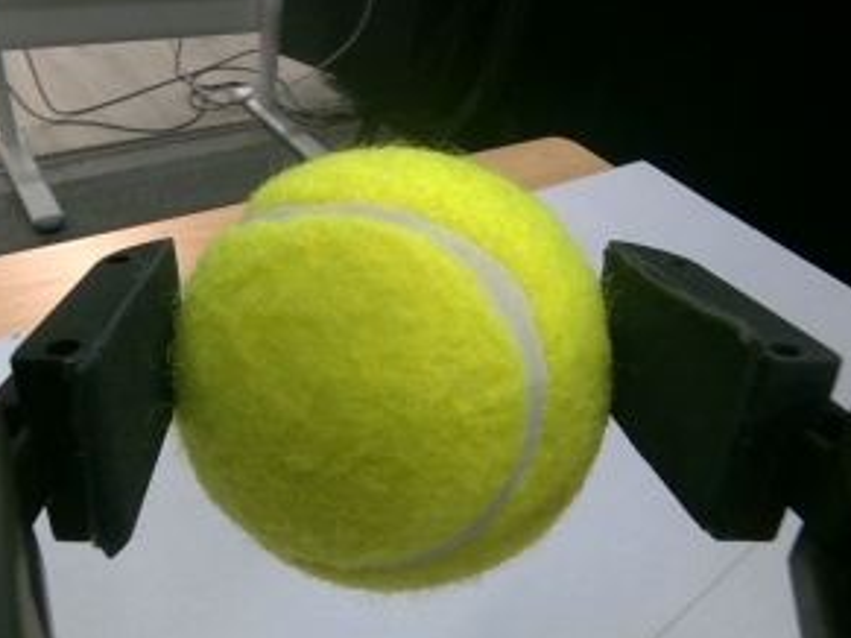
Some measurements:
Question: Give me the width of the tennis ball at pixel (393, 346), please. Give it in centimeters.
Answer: about 6.6 cm

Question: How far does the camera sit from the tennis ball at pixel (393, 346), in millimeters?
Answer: about 83 mm

